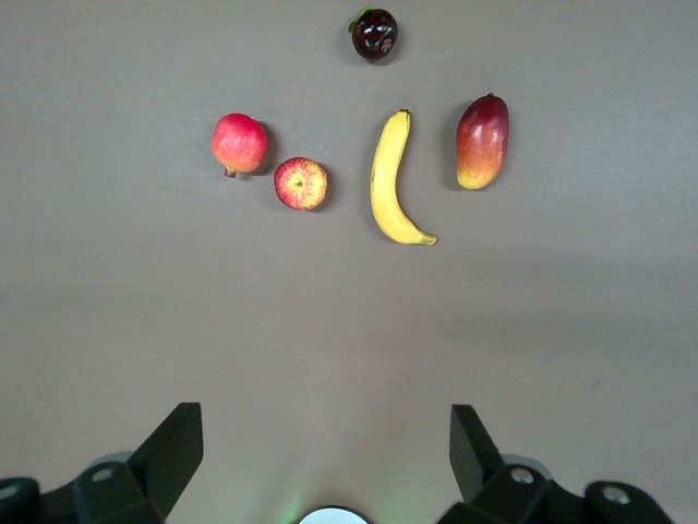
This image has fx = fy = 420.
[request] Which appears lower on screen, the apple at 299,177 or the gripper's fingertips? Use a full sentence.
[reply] In the image, the gripper's fingertips appear lower than the apple at 299,177.
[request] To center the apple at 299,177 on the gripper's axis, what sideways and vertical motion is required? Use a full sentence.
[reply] In the gripper's frame, pointing the fingers straight at the apple at 299,177 calls for a shift of 62 millimeters left and 146 millimeters up.
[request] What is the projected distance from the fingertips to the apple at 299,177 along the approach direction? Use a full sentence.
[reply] In the pointing direction, the distance still to close between the jaws and the apple at 299,177 is 419 millimeters.
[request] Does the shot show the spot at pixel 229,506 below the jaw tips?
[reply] Yes.
